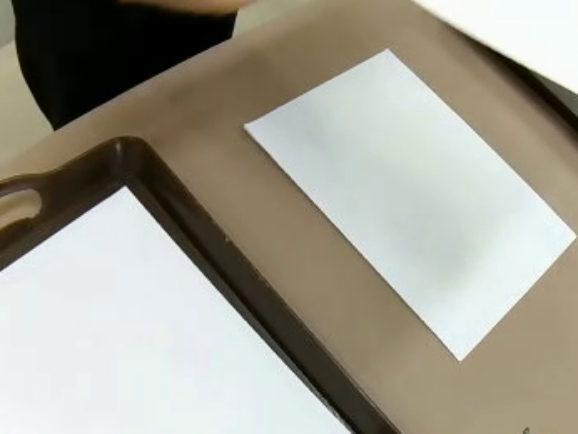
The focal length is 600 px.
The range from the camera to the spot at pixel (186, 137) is 55.9 centimetres.
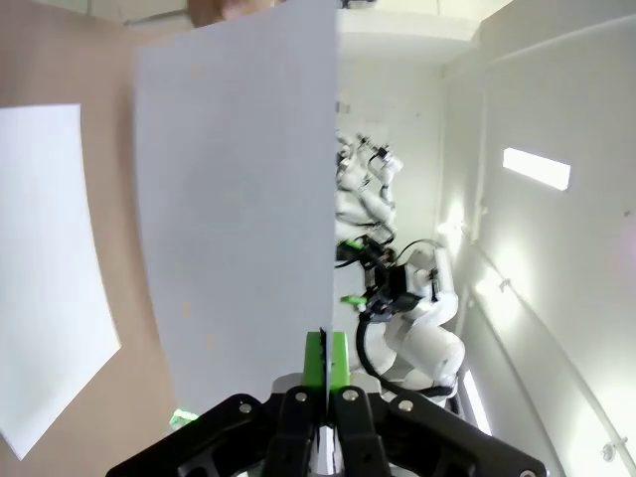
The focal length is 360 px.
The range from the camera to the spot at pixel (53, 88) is 24.9 centimetres.
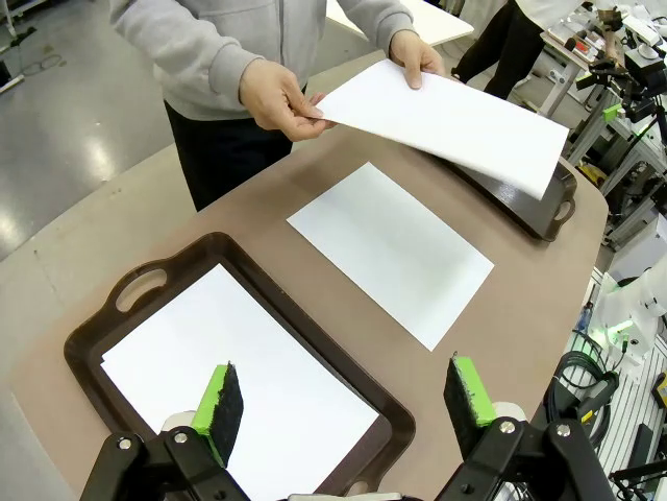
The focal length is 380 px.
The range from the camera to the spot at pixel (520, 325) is 57.5 centimetres.
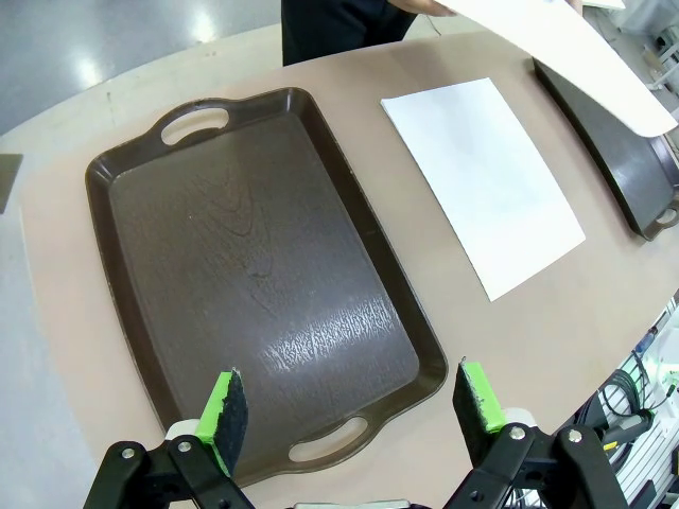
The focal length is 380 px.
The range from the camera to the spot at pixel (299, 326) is 38.7 centimetres.
